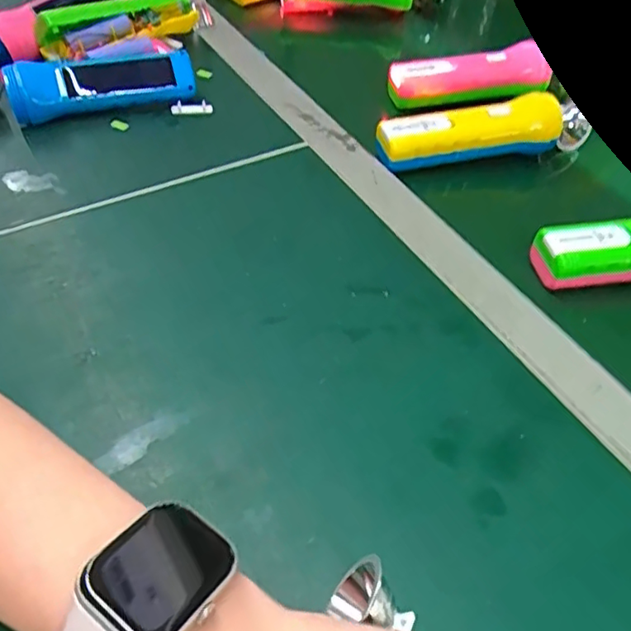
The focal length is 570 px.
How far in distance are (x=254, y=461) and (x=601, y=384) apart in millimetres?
212

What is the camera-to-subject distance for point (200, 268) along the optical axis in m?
0.389

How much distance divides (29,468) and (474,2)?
85.5 cm

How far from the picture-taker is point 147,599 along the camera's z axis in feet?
0.596

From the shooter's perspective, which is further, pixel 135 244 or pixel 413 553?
pixel 135 244

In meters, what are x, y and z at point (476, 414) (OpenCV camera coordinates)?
(0.093, 0.057, 0.331)

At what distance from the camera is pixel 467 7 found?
2.724 ft

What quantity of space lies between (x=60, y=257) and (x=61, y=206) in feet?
0.182

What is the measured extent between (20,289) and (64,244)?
4.5 centimetres

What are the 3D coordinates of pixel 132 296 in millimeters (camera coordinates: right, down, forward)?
(-120, -13, 376)

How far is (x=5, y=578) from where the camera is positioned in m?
0.189

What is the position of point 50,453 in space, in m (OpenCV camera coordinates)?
(-0.100, 0.052, 0.217)

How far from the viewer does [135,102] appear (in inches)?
18.81

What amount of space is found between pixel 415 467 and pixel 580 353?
13.7 centimetres

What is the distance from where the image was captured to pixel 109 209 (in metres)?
0.431

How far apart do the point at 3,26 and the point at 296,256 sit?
35.9 cm

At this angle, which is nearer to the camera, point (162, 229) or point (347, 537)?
point (347, 537)

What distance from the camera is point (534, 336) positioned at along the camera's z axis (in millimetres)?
366

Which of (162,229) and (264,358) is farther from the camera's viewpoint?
(162,229)

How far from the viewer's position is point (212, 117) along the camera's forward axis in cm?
51.3

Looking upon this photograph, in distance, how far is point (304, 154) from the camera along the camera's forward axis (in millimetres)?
473

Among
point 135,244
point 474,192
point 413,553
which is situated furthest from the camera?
point 474,192

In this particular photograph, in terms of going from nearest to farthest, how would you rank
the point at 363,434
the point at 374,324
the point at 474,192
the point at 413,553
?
the point at 413,553
the point at 363,434
the point at 374,324
the point at 474,192
